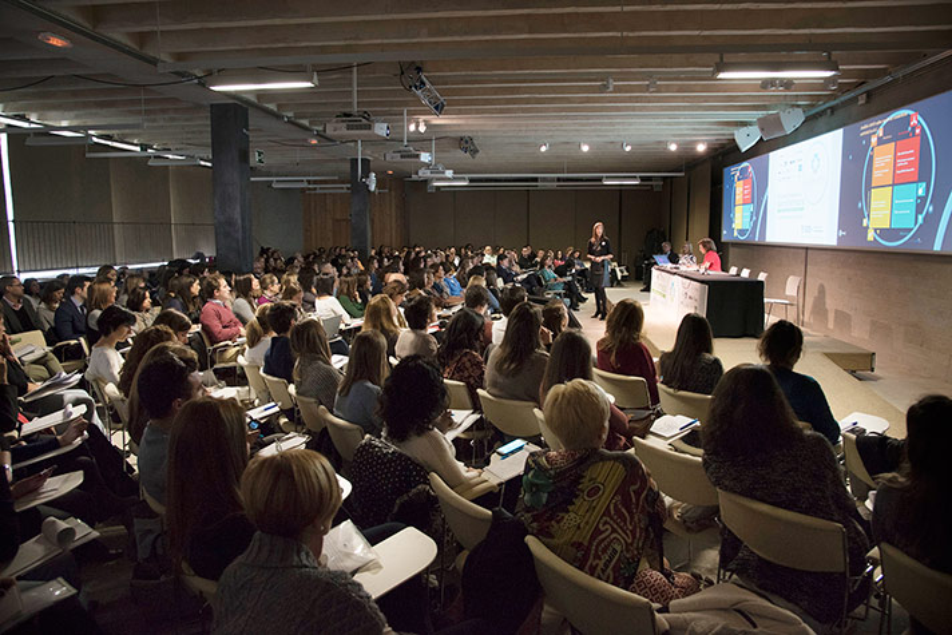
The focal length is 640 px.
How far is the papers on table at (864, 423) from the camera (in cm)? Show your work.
Edge pixels: (839, 422), (890, 425)
Real size ≈ 25.1 cm
Size in the image = √((890 - 839)² + (425 - 422)²) = 51 px
Depth = focal length × real size / size in the image = 640 × 25.1 / 51 = 315.0 cm
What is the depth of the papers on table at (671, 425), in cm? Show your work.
Edge pixels: (652, 424), (698, 425)
Real size ≈ 22.8 cm
Size in the image = √((698 - 652)² + (425 - 424)²) = 46 px
Depth = focal length × real size / size in the image = 640 × 22.8 / 46 = 317.2 cm
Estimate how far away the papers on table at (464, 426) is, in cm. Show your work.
Edge pixels: (473, 411), (446, 439)
Real size ≈ 19.9 cm
Size in the image = √((473 - 446)² + (439 - 411)²) = 39 px
Depth = focal length × real size / size in the image = 640 × 19.9 / 39 = 326.6 cm
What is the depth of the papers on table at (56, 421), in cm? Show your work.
Edge pixels: (18, 433), (86, 406)
Real size ≈ 36.0 cm
Size in the image = √((86 - 18)² + (433 - 406)²) = 73 px
Depth = focal length × real size / size in the image = 640 × 36.0 / 73 = 315.6 cm
